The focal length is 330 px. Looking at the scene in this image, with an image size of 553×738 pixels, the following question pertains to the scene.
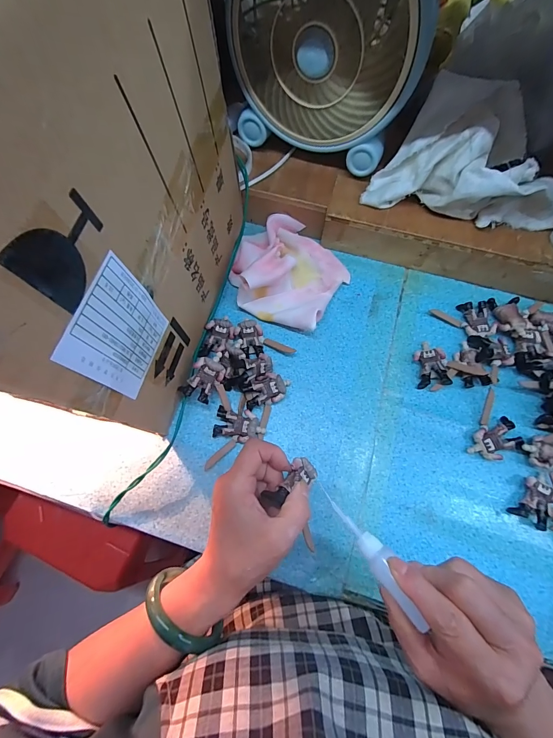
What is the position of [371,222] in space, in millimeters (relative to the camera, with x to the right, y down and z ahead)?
(121, -187, 427)

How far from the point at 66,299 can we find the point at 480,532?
443 mm

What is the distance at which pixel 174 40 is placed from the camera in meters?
0.226

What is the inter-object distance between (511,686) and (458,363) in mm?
304

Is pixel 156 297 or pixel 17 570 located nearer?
pixel 156 297

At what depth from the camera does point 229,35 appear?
1.185 ft

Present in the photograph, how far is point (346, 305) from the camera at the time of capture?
1.478ft

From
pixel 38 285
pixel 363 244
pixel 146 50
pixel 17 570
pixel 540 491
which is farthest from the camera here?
pixel 17 570

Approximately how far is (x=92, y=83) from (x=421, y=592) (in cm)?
34.7

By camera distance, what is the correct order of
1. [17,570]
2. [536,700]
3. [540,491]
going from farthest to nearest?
[17,570] → [540,491] → [536,700]

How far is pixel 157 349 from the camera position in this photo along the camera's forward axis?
0.309 m

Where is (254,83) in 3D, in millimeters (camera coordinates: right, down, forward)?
(-26, -333, 388)

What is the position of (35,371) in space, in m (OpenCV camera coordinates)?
(-0.136, 0.001, 0.186)

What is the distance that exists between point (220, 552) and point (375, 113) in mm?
470

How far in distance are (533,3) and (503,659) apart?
0.619m

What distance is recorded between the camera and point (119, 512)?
1.213ft

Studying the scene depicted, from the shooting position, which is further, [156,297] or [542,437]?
[542,437]

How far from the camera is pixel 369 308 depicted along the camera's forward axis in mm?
449

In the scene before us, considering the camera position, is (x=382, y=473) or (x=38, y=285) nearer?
(x=38, y=285)

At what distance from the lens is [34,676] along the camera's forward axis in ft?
0.860

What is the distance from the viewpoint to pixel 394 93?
352 mm

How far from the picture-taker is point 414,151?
39.9 cm

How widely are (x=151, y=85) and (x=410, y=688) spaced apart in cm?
43.8
